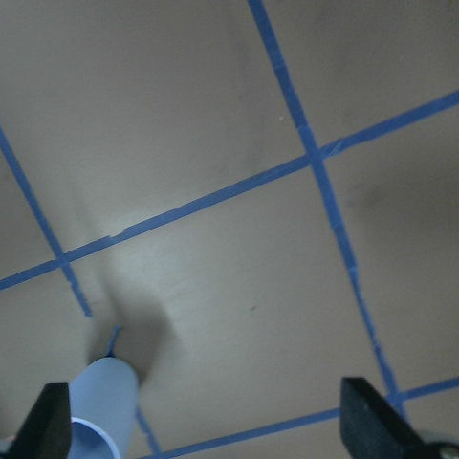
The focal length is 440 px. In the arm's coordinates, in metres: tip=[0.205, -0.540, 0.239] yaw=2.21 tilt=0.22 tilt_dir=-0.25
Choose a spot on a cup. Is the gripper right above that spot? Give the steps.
Cup: at (100, 401)
Spot straight below the gripper: (229, 234)
Offset right in the picture ≈ -0.101 m
Offset up in the picture ≈ -0.128 m
Picture right, in the arm's axes = (cos(yaw), sin(yaw)) = (cos(2.21), sin(2.21)) = (-0.597, 0.803)
Picture up, in the arm's axes = (-sin(yaw), cos(yaw)) = (-0.803, -0.597)
Move = offset right * picture right + offset up * picture up = -0.101 * (-0.597, 0.803) + (-0.128) * (-0.803, -0.597) = (0.163, -0.005) m
Goal = tip + move = (0.205, -0.540) + (0.163, -0.005) = (0.368, -0.545) m
Length of the move = sqrt(0.163^2 + (-0.005)^2) = 0.163 m
Lined up (within 0.02 m)? 0.163 >= 0.02, so no
